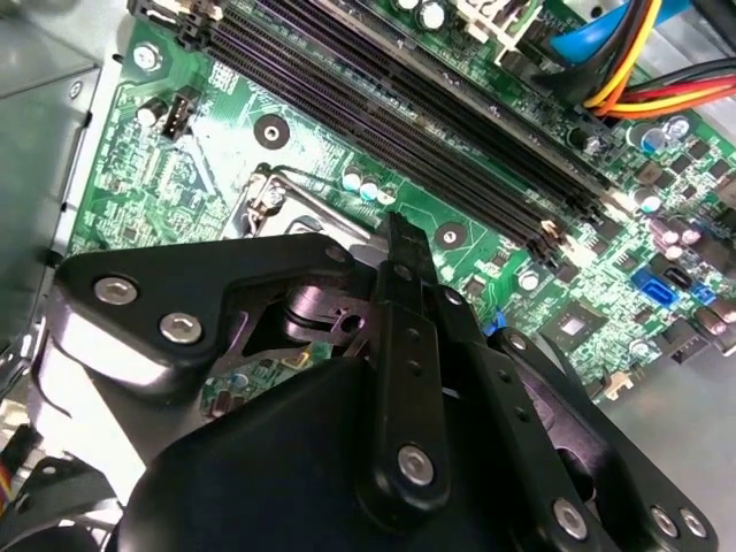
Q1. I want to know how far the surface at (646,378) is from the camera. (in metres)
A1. 0.212 m

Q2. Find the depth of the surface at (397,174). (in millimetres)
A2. 162 mm

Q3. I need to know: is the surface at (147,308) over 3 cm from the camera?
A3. yes

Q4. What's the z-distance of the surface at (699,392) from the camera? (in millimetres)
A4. 197 mm

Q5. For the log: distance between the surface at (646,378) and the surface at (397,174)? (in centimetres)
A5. 15.5 cm

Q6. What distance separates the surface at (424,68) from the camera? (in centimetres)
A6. 11.2 cm

